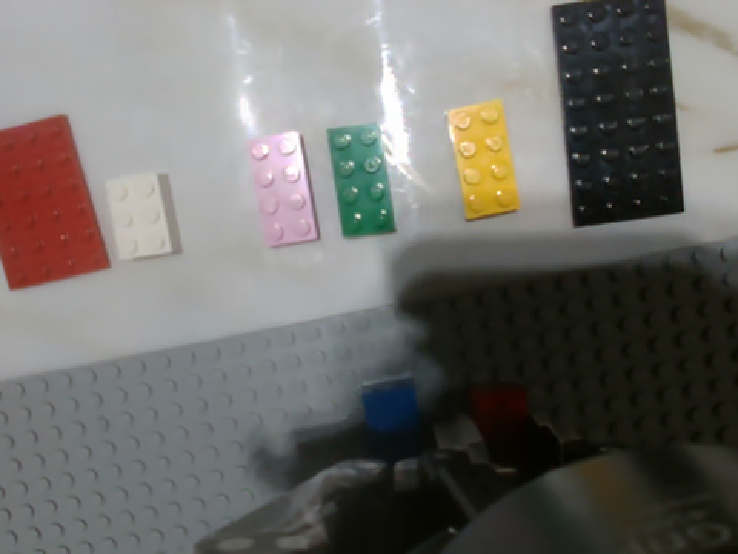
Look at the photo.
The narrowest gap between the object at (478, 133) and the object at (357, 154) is 2.0 centimeters.
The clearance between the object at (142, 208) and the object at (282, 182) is 2.5 centimeters.
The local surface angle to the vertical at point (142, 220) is 86°.
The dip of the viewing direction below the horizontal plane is 83°.
